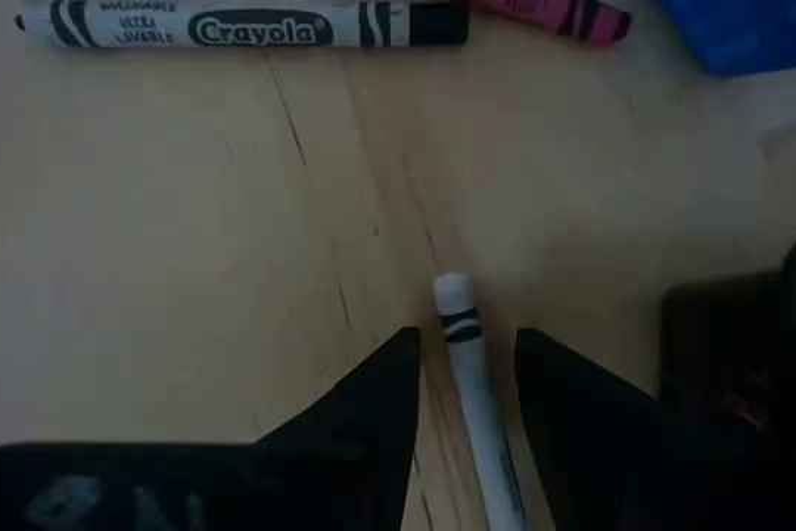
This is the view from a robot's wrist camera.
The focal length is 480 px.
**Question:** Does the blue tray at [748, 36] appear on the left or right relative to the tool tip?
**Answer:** The answer is right.

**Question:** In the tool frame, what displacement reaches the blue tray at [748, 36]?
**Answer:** Go 5.2 cm right, 6.7 cm up and 0.6 cm forward.

